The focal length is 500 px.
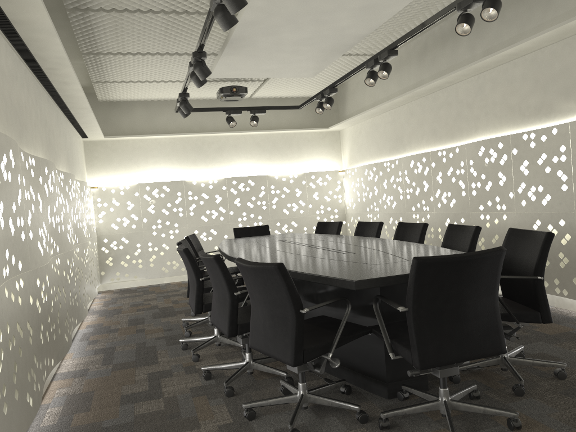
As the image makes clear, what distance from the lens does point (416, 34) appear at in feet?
11.2

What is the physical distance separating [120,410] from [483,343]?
1.81 metres

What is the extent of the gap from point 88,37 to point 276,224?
382 cm

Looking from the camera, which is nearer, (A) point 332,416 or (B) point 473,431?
(B) point 473,431

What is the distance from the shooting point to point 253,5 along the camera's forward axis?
2.90 meters

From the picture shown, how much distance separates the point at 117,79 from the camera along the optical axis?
5507 millimetres

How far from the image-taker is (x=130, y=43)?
14.4ft

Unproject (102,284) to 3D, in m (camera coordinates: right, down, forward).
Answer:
(-2.46, 0.91, 6.61)

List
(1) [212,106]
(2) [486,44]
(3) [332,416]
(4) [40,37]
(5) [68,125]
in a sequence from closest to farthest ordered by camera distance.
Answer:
(3) [332,416] → (4) [40,37] → (2) [486,44] → (5) [68,125] → (1) [212,106]

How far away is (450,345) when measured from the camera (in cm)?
198

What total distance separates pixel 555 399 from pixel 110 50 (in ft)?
14.1

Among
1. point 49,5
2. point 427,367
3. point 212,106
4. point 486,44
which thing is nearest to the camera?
point 427,367

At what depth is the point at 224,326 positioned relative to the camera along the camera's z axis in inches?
106

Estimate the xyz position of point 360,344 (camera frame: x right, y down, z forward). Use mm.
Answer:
(377, 666, 2584)

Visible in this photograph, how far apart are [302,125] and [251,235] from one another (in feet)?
8.40

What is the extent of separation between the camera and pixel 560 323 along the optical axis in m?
3.49

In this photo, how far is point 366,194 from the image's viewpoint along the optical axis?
702 centimetres

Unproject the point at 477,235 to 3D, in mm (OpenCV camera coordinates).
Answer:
(1187, 125, 3119)

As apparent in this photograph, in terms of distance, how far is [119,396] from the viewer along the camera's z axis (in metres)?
2.77

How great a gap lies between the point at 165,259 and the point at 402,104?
12.1ft

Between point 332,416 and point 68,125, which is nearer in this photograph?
point 332,416

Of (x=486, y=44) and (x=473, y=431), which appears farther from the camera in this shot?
(x=486, y=44)

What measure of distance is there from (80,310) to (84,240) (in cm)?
92
